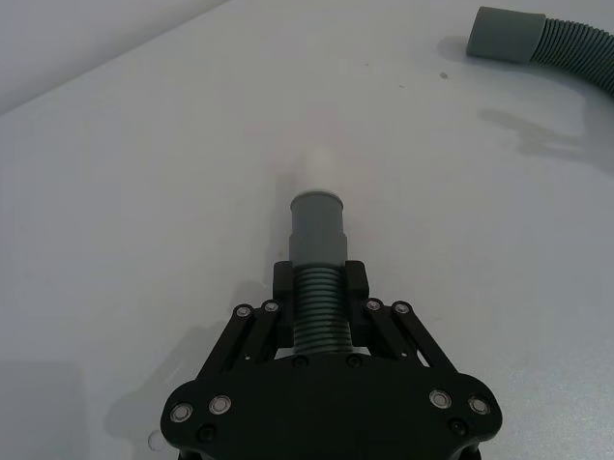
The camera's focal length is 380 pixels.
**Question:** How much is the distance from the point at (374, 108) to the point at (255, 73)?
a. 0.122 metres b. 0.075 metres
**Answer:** b

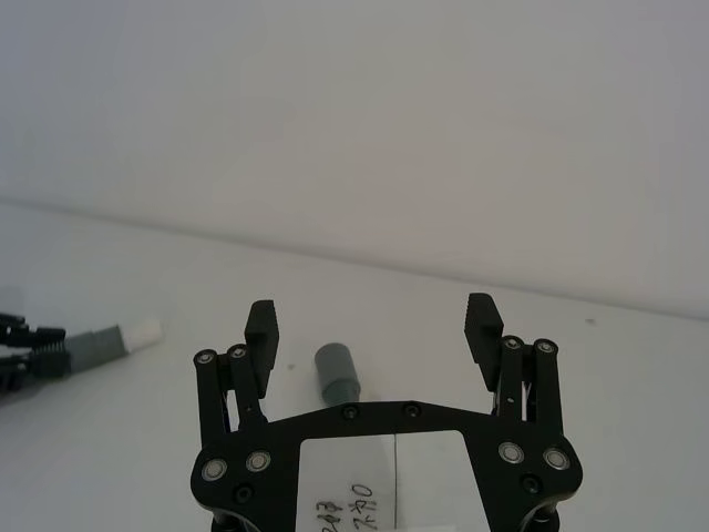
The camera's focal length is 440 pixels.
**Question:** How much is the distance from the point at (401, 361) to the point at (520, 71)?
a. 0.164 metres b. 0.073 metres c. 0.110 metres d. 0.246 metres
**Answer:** d

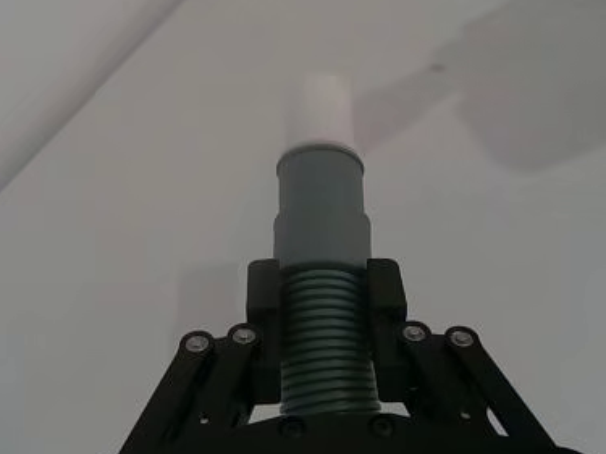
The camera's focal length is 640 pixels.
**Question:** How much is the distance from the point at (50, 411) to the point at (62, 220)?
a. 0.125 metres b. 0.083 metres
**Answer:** b

